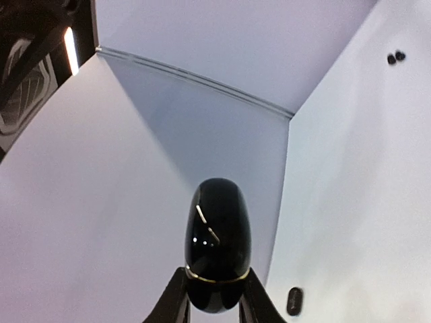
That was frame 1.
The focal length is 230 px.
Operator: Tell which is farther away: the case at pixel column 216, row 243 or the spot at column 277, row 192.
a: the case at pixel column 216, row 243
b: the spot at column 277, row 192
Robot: b
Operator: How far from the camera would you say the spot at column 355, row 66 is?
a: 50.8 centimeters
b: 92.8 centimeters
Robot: a
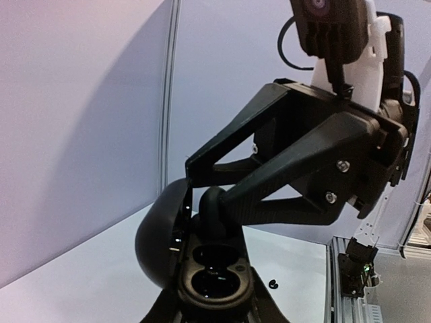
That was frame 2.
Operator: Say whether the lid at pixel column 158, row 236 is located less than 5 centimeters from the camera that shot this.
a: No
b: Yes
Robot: a
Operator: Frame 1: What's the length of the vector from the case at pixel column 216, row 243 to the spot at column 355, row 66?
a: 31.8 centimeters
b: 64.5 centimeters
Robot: b
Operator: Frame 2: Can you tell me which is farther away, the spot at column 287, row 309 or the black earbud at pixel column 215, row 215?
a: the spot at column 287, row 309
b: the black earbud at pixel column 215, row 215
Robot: a
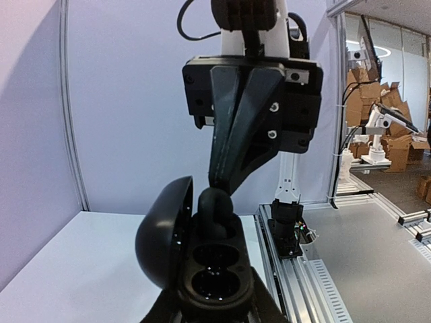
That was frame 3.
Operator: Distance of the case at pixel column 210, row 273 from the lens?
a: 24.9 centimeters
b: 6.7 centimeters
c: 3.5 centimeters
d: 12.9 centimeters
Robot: b
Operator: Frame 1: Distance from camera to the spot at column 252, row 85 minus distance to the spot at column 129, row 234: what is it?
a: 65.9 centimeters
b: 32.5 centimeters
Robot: b
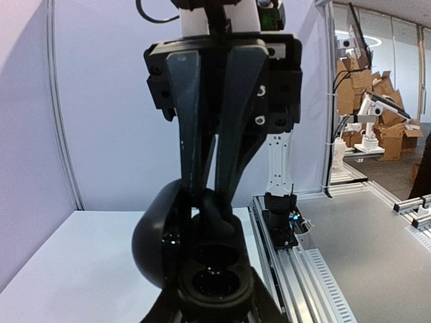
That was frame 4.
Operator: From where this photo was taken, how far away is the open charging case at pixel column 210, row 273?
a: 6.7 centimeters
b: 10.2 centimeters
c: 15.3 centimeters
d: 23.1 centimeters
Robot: a
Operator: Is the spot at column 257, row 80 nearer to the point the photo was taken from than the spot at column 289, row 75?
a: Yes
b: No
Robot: a
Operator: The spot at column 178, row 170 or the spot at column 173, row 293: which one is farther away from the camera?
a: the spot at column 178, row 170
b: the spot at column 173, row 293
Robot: a
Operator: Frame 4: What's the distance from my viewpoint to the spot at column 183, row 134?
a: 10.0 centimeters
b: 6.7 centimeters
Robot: a
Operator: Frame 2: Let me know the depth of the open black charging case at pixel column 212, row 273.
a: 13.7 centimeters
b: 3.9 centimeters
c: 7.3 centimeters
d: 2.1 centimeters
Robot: c
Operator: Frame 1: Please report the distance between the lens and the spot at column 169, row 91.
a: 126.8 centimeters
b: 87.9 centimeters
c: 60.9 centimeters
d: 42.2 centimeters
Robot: b
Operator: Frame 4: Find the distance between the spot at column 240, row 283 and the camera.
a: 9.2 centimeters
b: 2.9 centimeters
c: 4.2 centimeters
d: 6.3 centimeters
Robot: d
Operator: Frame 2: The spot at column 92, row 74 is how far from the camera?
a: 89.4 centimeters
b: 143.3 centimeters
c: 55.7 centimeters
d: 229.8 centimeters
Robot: c
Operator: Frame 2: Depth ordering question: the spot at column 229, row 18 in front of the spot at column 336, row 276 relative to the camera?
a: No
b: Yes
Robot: a
